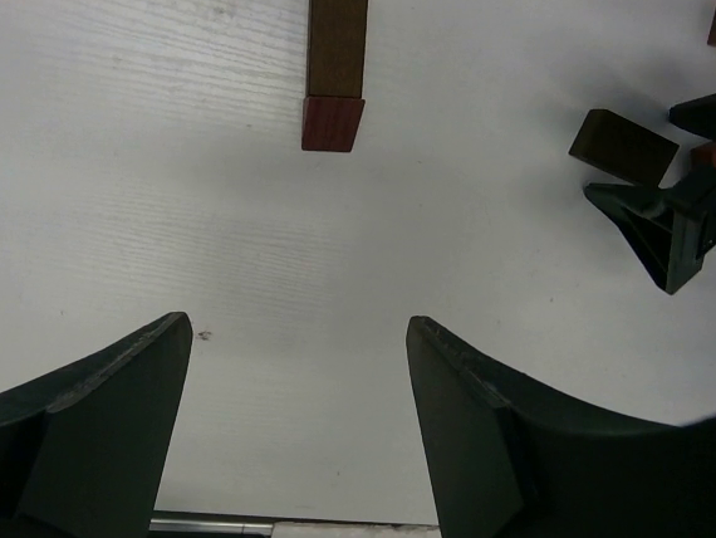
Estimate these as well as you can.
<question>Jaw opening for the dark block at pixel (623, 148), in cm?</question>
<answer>Around 3.1 centimeters across.</answer>
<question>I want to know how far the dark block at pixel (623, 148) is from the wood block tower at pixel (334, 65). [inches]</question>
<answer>About 7.3 inches, straight-line.</answer>
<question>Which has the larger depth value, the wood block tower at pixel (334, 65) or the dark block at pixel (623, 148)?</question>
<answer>The dark block is further away.</answer>
